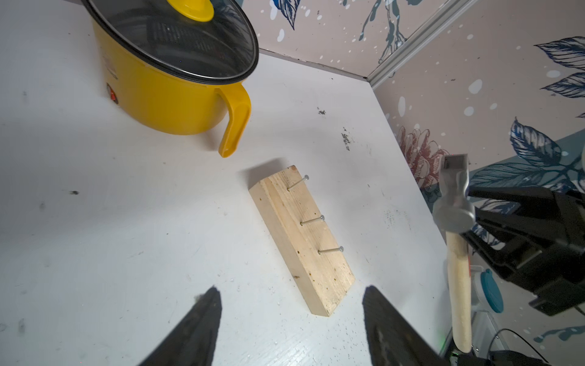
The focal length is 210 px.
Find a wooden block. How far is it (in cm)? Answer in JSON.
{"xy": [321, 273], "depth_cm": 30.0}
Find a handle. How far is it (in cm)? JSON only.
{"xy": [232, 92], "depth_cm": 22.7}
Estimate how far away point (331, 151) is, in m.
0.486
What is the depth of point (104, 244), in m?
0.213
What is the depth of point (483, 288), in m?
0.502
